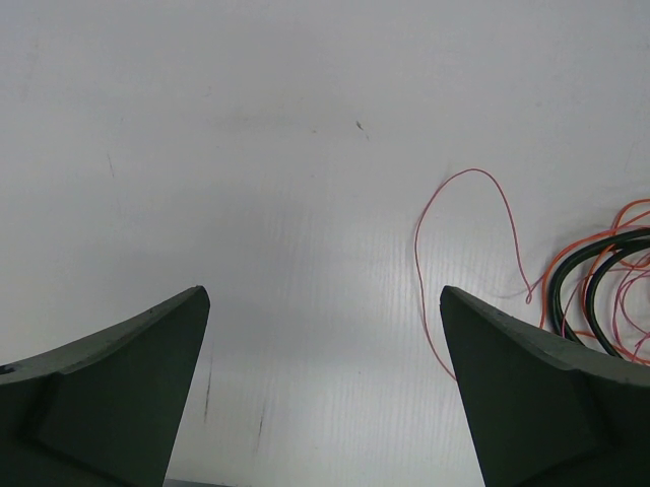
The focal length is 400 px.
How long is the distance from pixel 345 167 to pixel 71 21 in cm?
23.2

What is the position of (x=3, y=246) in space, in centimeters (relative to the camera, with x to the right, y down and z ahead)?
(-23.7, -0.3, 28.8)

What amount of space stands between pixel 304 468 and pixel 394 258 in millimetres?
165

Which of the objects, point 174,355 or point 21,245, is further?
point 21,245

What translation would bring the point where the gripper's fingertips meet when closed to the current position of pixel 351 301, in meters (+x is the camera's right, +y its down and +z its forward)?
(0.019, 0.020, 0.139)

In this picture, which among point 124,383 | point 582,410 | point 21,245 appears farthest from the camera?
point 21,245

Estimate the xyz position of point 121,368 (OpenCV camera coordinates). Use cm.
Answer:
(-4.6, 2.7, 8.9)

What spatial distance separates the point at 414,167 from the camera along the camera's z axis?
0.292 metres

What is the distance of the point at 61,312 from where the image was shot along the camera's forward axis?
11.29 inches

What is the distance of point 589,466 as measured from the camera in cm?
6.8

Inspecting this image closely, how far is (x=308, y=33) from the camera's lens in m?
0.295

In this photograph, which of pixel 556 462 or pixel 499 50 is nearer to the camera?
pixel 556 462

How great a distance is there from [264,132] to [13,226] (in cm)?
19.6

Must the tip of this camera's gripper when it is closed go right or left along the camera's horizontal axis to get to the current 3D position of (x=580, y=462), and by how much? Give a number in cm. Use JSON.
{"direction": "right", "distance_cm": 4.6}

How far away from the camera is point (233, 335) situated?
28.7 centimetres

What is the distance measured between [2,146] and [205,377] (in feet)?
0.744

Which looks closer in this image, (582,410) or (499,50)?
(582,410)

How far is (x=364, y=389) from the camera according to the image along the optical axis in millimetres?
287

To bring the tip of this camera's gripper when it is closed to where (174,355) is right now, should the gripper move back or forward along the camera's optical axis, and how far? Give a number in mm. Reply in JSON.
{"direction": "back", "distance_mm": 32}

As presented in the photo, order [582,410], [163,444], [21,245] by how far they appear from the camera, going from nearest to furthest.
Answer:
[582,410] → [163,444] → [21,245]

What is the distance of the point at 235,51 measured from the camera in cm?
29.4

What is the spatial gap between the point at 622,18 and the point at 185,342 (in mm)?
376

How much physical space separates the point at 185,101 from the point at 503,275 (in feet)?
0.873

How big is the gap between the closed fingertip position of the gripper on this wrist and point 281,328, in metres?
0.147

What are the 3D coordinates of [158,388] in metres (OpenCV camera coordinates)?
(-0.046, 0.038, 0.108)

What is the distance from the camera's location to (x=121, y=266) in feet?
0.945

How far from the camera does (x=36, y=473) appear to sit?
67mm
